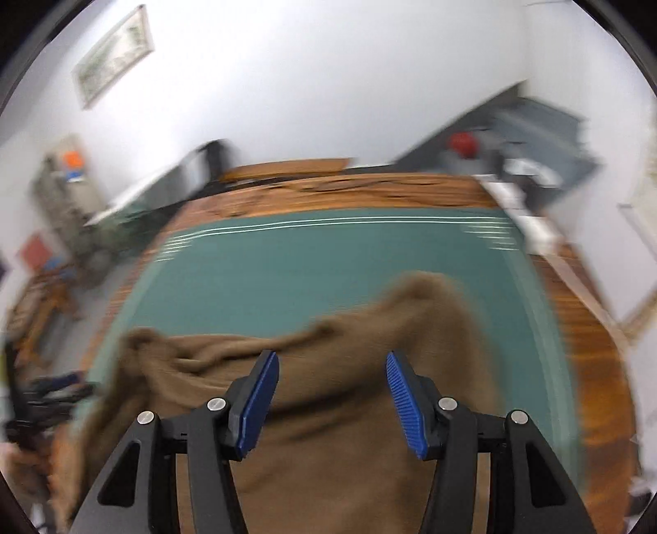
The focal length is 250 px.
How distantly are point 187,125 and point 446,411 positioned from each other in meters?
2.335

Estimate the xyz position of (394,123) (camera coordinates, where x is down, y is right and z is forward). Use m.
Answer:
(-1.149, 0.428, 1.444)

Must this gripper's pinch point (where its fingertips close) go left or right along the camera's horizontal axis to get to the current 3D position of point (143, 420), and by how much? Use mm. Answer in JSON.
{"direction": "left", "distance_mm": 64}

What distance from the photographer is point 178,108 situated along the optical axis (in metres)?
1.368

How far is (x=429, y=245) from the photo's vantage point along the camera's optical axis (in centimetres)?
36.0

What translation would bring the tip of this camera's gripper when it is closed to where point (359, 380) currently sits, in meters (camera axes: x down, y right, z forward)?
(0.046, 0.024, 0.088)

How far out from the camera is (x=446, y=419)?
0.217ft

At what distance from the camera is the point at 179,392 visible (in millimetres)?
234

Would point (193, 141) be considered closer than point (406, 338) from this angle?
No

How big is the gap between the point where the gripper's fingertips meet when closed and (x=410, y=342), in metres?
0.119

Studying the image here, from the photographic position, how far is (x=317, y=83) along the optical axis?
126.9cm

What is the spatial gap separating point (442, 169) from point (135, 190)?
7.841 ft

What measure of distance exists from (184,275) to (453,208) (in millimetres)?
514

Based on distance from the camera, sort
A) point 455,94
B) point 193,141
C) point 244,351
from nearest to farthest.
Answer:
1. point 244,351
2. point 455,94
3. point 193,141

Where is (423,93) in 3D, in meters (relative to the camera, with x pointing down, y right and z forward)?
(-1.315, 0.608, 1.241)

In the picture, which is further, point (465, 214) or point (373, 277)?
point (465, 214)

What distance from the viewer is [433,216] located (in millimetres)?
405

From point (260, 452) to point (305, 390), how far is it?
0.076 metres

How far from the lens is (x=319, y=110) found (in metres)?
1.425

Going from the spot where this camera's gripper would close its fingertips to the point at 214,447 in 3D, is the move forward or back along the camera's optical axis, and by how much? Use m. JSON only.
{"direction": "back", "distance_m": 0.075}

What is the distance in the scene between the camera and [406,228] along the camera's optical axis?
394 mm

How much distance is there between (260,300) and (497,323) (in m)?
0.310

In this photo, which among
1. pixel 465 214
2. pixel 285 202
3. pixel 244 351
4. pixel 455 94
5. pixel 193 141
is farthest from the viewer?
pixel 193 141

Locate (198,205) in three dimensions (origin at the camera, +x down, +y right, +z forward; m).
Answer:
(-0.245, -0.389, 0.634)

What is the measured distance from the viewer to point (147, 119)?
4.577 ft

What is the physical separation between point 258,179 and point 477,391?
171.3 cm

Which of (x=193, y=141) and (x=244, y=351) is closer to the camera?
(x=244, y=351)
